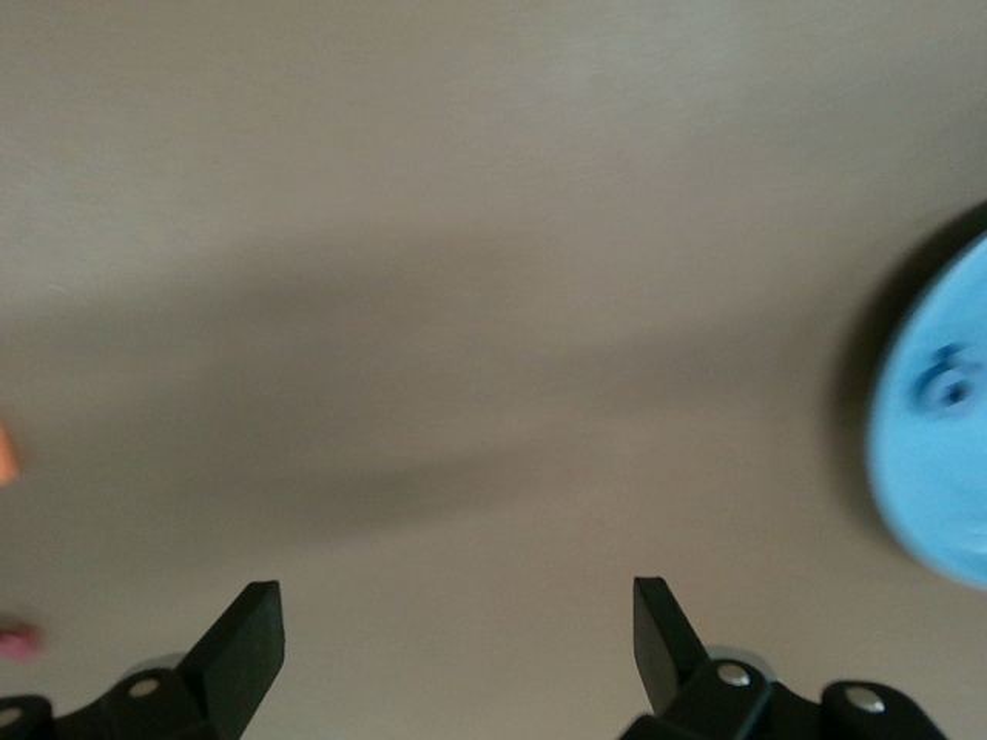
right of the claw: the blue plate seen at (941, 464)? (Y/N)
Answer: Y
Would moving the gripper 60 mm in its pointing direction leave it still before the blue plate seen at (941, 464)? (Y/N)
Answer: Y
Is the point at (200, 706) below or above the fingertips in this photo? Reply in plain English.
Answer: The point at (200, 706) appears below the fingertips in the photo.
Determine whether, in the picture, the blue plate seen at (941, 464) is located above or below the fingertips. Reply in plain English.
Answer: The blue plate seen at (941, 464) appears above the fingertips in the picture.
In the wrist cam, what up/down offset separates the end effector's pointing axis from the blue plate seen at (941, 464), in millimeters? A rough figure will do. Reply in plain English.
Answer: About 2 mm up.
